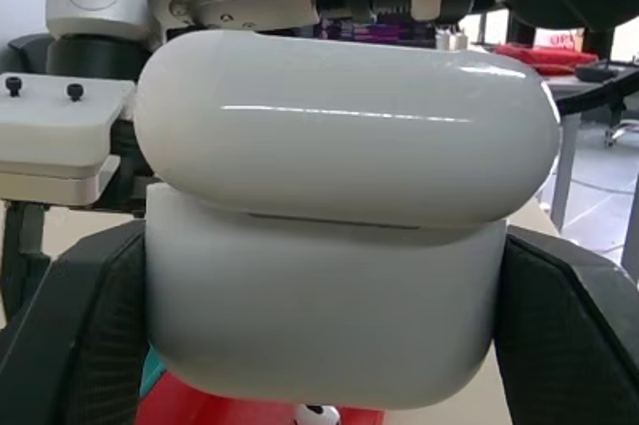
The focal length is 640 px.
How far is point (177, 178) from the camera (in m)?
0.08
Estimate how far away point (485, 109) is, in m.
0.07
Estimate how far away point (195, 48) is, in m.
0.08
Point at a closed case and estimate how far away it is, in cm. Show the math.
Pixel: (347, 212)
Opposite edges: (322, 403), (353, 44)
Span in the image = sqrt((353 - 322)^2 + (403 - 44)^2) = 360 px
Actual span: about 4.9 cm
Depth = focal length * actual span / span in the image = 640 * 4.9 / 360 = 8.7 cm
